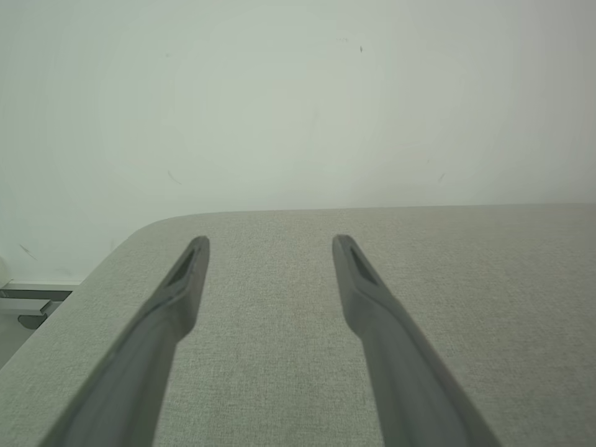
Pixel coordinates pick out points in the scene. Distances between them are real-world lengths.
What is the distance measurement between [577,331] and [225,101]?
622mm

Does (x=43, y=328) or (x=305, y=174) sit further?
(x=305, y=174)

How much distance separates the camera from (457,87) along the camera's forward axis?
2.005 feet

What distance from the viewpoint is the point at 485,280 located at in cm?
32.5

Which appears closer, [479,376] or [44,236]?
[479,376]

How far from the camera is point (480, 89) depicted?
24.14 inches

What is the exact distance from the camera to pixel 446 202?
711 mm

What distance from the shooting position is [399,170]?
2.234ft

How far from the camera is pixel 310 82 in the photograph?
0.603m

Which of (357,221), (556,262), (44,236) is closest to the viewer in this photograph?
(556,262)

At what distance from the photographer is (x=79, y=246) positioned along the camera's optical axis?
760 millimetres

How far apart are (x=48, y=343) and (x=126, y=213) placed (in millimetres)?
499

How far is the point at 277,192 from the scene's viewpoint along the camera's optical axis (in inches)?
27.53

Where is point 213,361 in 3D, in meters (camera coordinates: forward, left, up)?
(0.249, 0.072, -0.118)

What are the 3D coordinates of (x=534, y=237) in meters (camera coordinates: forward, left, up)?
(0.404, -0.299, -0.018)

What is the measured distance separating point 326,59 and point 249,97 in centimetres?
16.1

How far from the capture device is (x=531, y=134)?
65.0 centimetres

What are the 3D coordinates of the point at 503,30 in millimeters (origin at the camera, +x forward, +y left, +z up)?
(569, -364, 344)

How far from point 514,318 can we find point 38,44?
0.888 metres

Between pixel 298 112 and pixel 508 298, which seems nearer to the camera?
pixel 508 298

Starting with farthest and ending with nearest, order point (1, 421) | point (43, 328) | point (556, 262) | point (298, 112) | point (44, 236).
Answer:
point (44, 236)
point (298, 112)
point (556, 262)
point (43, 328)
point (1, 421)

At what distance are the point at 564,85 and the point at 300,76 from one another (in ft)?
1.650

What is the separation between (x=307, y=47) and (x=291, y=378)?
0.567 m
